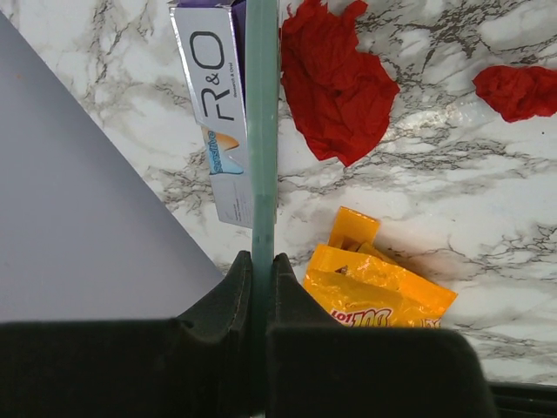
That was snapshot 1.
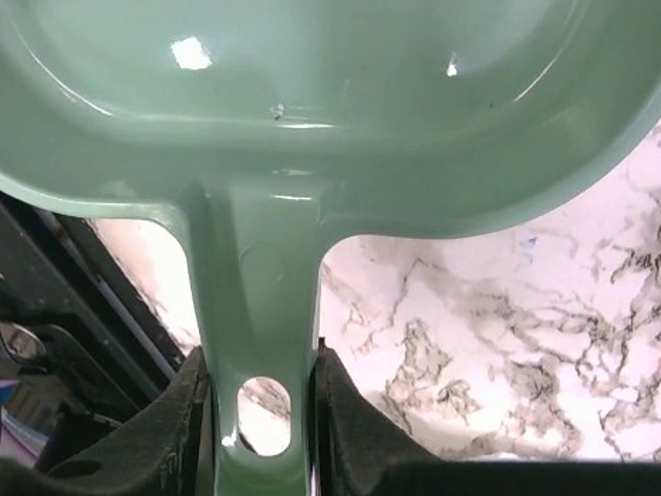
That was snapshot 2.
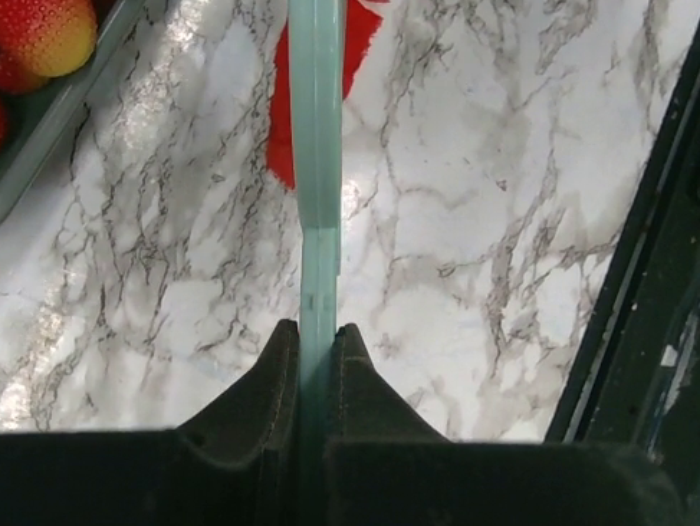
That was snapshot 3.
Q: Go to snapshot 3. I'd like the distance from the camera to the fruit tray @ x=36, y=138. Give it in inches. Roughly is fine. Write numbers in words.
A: eight inches
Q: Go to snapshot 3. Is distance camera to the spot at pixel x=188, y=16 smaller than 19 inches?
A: yes
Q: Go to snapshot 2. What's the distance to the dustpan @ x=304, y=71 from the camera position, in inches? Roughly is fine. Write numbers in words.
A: five inches
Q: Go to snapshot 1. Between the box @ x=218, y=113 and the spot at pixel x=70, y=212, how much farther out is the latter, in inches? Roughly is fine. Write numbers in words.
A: five inches
